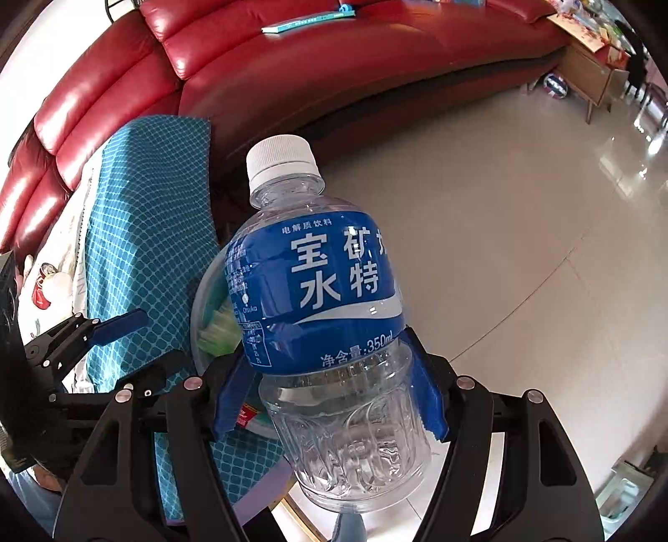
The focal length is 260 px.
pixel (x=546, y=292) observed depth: 0.545m
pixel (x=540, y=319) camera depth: 0.529m
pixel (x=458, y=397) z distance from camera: 0.066m
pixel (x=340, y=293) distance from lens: 0.079m
